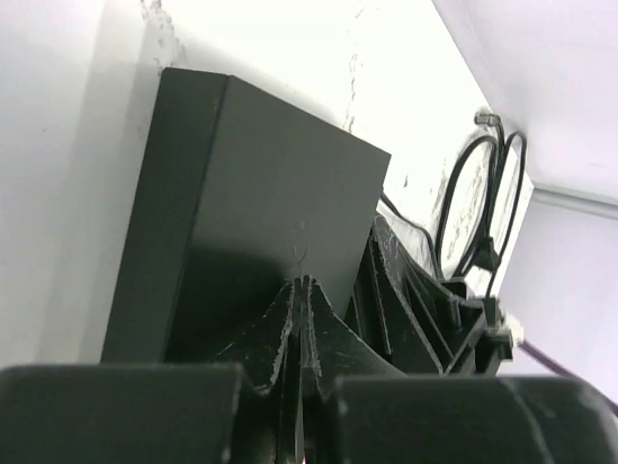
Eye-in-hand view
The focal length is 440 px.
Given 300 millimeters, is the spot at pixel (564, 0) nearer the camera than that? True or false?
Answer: true
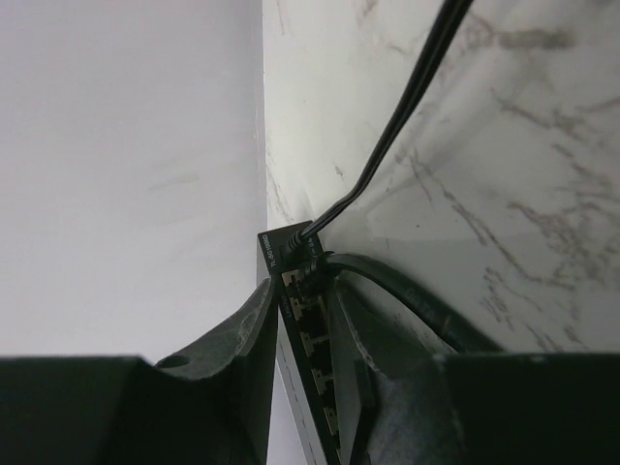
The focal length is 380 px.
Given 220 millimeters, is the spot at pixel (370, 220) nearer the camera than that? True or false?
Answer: true
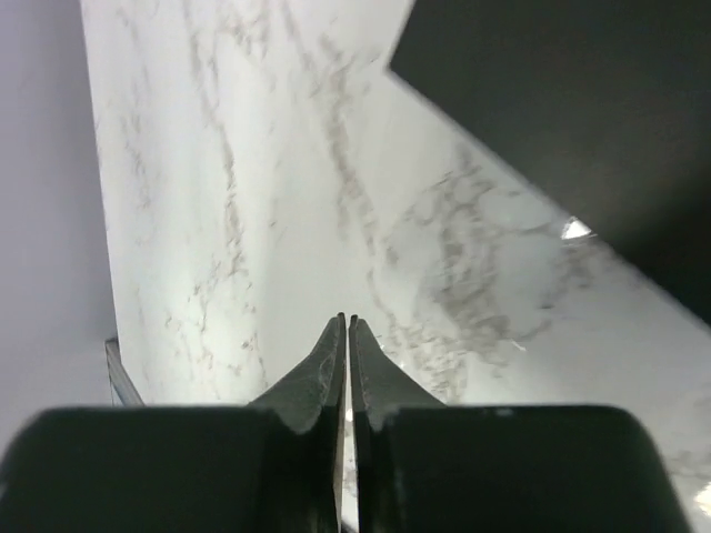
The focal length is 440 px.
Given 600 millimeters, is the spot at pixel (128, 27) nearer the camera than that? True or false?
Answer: true
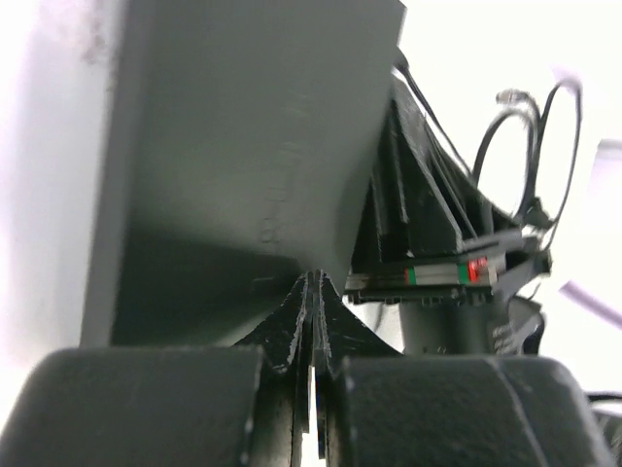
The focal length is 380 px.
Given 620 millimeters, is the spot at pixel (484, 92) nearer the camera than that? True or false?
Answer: true
